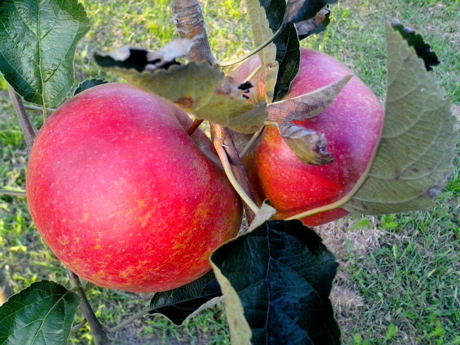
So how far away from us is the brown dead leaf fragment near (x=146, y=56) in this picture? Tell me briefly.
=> Approximately 19.2 cm.
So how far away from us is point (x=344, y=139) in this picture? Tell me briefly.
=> Approximately 25.6 cm.
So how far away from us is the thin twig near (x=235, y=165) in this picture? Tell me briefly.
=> Approximately 26.2 cm.
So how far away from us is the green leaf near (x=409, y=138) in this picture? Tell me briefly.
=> Approximately 20.5 cm.
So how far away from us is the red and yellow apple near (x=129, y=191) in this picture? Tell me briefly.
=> Approximately 23.2 cm.
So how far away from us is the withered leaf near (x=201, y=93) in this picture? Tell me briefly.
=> Approximately 19.4 cm.
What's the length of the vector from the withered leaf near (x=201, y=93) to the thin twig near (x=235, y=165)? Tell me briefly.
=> It comes to 7.3 cm.
